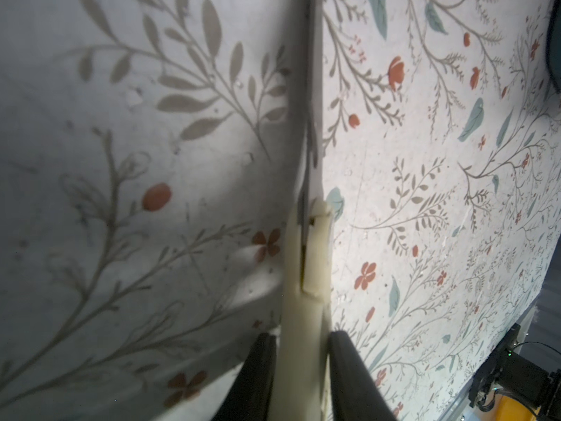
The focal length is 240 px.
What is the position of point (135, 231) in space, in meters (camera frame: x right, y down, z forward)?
(-0.038, 0.005, 0.066)

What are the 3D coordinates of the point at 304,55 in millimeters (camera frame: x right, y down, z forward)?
(8, -46, 75)

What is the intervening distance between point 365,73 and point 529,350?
933 mm

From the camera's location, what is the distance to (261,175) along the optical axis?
0.078 metres

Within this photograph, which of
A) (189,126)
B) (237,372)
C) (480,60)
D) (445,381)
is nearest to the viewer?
(189,126)

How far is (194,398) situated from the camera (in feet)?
0.288

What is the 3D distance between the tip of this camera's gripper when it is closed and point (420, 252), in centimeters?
10.8

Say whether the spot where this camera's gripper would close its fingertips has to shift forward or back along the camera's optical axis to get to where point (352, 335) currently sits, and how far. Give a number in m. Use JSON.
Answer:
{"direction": "forward", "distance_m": 0.039}

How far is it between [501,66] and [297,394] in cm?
21.7

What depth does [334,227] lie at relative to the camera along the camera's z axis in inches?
4.08

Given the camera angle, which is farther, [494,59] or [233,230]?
[494,59]

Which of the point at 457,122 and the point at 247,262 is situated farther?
the point at 457,122

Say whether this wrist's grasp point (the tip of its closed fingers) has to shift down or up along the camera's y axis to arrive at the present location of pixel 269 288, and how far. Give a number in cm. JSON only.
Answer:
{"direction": "up", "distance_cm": 2.2}

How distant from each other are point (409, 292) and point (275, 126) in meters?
0.146

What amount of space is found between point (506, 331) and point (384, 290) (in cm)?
48.6

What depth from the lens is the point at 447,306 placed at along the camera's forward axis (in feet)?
0.683

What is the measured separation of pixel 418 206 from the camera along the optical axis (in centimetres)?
13.6

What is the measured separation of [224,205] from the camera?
75mm

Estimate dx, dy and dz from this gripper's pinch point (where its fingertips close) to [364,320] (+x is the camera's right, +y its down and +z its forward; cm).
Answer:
(4.2, 1.1, 4.1)

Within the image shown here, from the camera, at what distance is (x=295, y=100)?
0.077 metres

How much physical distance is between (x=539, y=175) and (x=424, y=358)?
259mm

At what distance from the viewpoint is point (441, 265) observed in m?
0.177

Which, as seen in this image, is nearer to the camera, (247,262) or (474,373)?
(247,262)

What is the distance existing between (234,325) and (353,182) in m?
0.072

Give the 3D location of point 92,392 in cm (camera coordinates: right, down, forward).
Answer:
(-5.2, 4.8, 7.1)

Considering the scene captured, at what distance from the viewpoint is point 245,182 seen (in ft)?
0.250

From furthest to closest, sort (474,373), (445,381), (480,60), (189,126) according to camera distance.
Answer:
(474,373) → (445,381) → (480,60) → (189,126)
